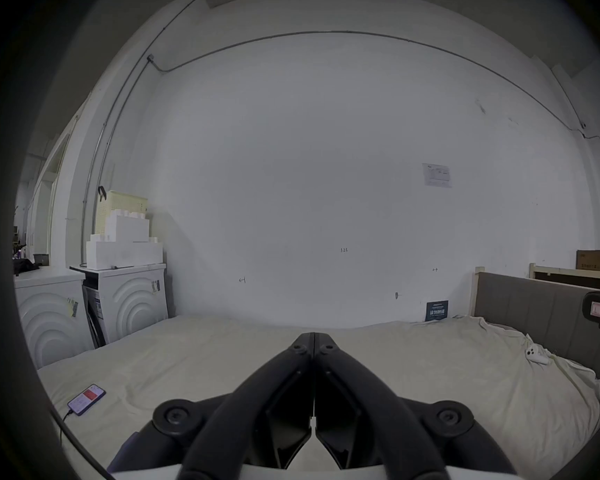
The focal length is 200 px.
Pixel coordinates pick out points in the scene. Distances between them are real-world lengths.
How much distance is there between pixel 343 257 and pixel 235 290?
723mm

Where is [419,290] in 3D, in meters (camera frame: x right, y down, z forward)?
(0.752, 0.314, 1.070)

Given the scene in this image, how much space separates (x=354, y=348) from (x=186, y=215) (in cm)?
139.1

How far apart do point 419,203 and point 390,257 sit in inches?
15.81

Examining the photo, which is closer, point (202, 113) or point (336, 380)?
point (336, 380)

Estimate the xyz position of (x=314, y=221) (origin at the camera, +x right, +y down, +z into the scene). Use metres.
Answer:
(0.086, -0.109, 1.177)

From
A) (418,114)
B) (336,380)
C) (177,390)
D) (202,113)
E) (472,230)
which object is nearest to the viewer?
(336,380)

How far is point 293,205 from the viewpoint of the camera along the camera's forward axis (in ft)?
3.933

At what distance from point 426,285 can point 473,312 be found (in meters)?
0.426

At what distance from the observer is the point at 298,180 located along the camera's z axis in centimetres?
120.1

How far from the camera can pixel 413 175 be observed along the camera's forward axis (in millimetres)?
1108

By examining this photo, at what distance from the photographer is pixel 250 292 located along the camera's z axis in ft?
3.982

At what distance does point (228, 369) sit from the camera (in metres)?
0.606

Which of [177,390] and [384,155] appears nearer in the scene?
[177,390]

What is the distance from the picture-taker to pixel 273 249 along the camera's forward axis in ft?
3.955

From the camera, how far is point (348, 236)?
3.764 ft

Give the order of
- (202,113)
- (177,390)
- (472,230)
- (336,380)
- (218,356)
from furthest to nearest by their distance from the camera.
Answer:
(202,113) > (472,230) > (218,356) > (177,390) > (336,380)

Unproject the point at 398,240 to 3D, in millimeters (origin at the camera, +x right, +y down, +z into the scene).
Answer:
(599, 0, 1107)

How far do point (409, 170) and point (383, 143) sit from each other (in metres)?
0.252

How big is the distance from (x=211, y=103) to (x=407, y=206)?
1753 millimetres

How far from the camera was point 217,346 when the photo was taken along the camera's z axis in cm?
78.1

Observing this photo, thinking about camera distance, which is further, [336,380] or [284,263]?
[284,263]

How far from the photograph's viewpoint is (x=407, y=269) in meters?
1.089
